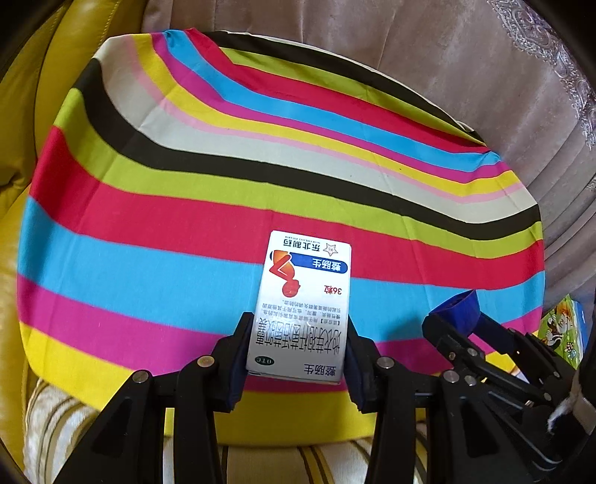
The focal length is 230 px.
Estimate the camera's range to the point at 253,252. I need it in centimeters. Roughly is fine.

Around 20 centimeters.

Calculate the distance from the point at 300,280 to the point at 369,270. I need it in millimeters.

Around 150 millimeters.

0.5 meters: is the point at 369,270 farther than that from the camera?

No.

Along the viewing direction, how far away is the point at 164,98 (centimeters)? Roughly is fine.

Around 24 centimeters.

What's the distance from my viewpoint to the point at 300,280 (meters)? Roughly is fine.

Around 0.10 meters.

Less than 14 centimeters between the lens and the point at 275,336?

Yes.

